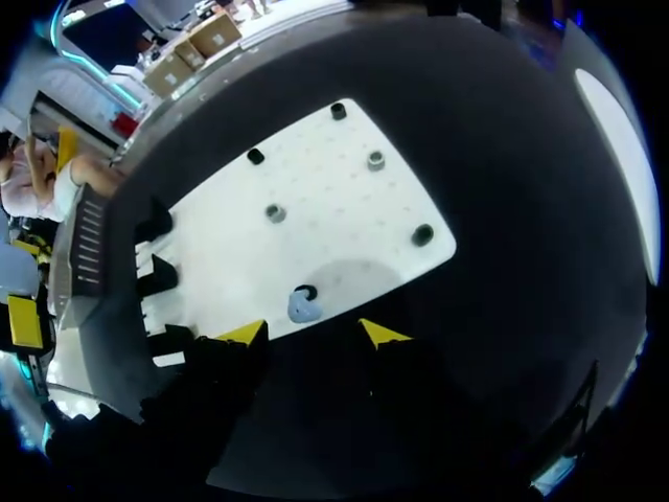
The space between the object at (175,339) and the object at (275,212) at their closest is 11.2 cm.
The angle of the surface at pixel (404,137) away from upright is 90°.
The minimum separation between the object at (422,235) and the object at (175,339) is 18.0 cm.
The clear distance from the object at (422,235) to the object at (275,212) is 8.6 cm.
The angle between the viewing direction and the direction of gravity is 17°.
